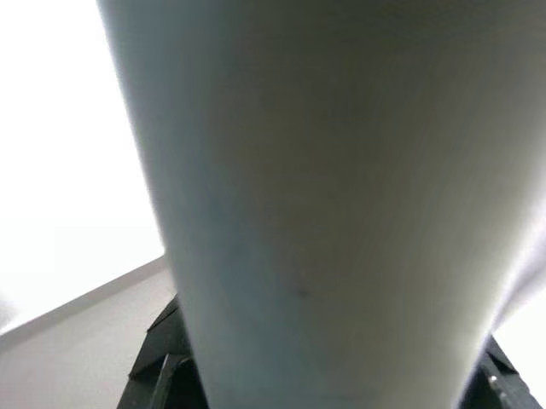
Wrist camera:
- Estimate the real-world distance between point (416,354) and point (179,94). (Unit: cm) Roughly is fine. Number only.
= 8
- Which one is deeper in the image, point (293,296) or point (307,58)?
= point (293,296)
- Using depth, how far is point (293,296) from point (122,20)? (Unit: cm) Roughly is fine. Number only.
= 10
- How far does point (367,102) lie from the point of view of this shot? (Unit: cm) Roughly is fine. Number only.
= 11
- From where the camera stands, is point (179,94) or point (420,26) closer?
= point (179,94)
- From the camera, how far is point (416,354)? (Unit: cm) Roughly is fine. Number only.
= 8
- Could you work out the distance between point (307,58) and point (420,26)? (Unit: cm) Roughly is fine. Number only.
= 4
